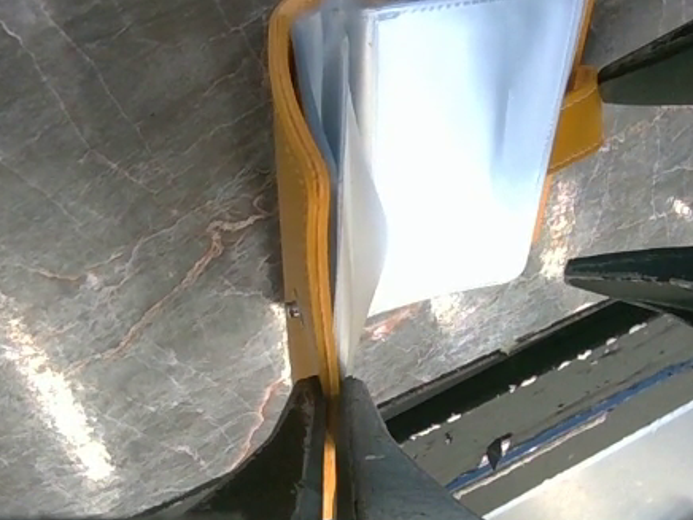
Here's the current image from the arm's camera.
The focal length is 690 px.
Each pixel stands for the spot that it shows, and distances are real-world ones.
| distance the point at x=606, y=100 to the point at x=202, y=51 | 12.3 centimetres |
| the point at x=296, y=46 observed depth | 15.9 centimetres |
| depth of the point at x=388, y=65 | 16.0 centimetres |
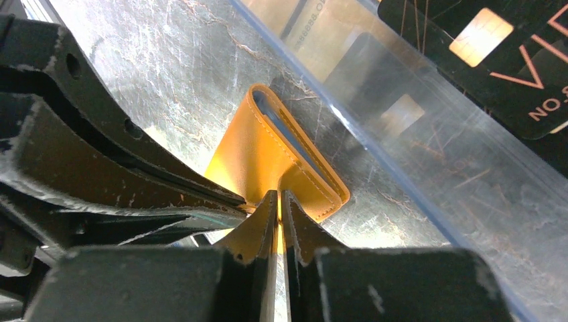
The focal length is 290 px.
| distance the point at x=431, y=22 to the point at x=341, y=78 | 4.8 centimetres |
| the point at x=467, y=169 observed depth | 9.9 centimetres |
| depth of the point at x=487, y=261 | 10.6 centimetres |
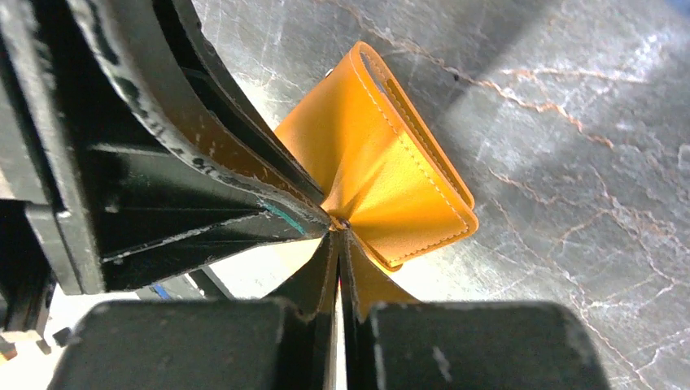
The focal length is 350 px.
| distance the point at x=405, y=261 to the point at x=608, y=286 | 6.8 centimetres |
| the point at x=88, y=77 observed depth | 6.1 centimetres |
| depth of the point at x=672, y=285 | 10.7 centimetres |
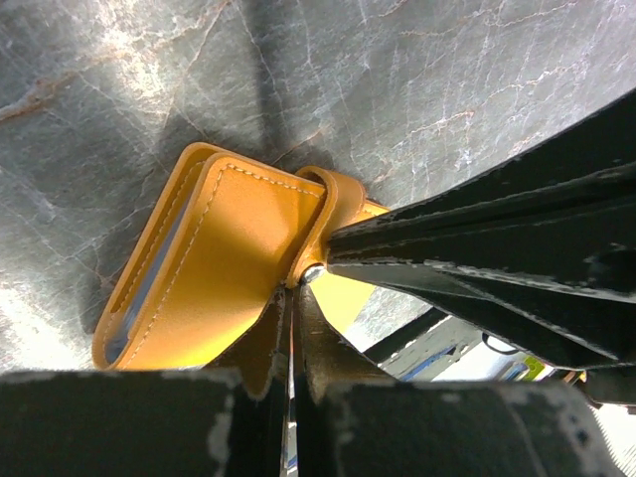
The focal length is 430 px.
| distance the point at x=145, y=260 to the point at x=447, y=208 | 8.1 centimetres |
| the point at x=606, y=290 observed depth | 7.9 centimetres |
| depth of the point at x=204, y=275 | 11.8 centimetres |
